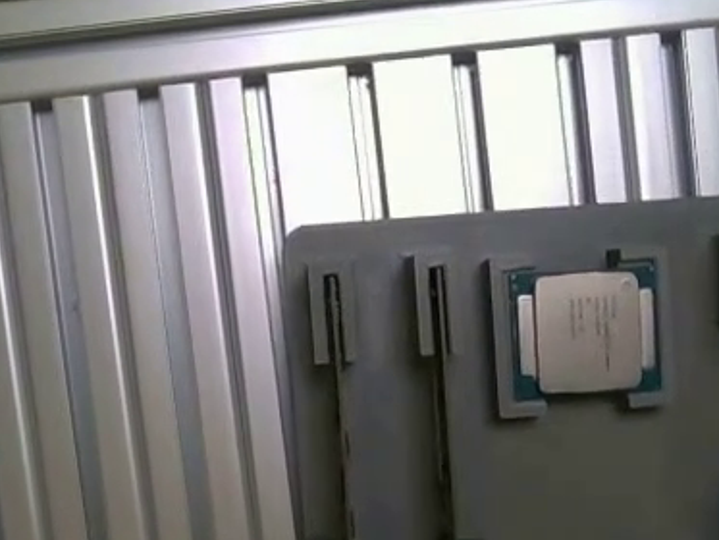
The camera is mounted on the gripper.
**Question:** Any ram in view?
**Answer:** yes

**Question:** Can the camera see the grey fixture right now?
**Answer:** yes

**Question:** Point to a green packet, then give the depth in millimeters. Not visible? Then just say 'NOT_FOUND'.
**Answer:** NOT_FOUND

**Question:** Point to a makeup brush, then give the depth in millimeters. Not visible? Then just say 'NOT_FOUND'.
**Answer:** NOT_FOUND

